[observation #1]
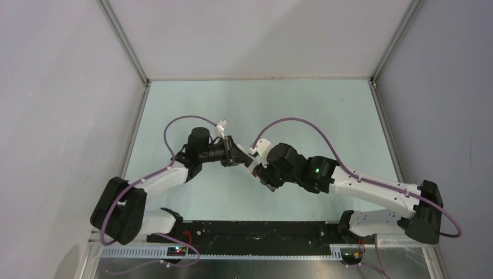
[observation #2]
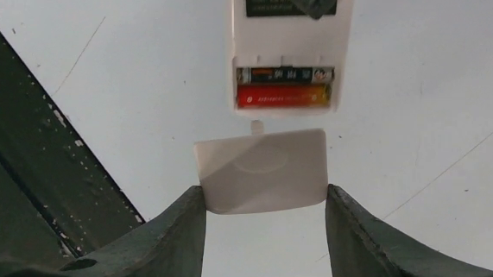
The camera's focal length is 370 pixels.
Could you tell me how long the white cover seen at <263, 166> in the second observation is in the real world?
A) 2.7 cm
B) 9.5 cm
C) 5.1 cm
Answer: C
